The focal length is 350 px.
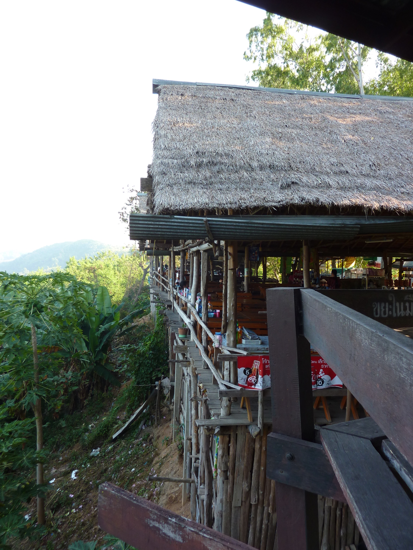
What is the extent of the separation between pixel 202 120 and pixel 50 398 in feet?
25.8

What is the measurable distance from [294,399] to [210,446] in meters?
4.81

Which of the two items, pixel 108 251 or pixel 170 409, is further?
pixel 108 251

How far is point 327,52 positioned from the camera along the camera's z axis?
59.0ft

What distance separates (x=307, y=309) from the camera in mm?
1106

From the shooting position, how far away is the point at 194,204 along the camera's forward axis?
151 inches

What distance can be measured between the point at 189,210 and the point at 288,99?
20.0 feet

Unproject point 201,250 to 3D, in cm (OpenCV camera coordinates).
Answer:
(-9, -42, 595)

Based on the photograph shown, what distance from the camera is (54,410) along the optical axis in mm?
11781

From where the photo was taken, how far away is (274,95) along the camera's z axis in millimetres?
8586

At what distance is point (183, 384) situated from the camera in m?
8.84

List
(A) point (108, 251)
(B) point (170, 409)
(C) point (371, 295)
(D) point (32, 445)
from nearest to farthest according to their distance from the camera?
1. (C) point (371, 295)
2. (D) point (32, 445)
3. (B) point (170, 409)
4. (A) point (108, 251)

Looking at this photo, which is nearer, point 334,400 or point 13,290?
point 334,400

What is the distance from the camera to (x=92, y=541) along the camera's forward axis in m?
5.58

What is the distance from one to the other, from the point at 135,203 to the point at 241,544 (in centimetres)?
2245

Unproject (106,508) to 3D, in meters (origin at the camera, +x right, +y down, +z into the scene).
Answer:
(-0.37, 0.86, 1.28)

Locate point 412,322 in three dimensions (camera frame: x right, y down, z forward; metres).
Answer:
(0.86, 0.20, 1.43)

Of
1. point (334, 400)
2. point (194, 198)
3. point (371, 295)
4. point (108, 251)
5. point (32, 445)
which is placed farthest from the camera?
point (108, 251)

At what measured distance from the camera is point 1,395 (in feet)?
21.6

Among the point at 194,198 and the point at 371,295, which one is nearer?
the point at 371,295

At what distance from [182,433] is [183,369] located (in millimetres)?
1510

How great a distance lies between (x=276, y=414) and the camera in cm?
121

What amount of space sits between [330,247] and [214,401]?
6.15 metres
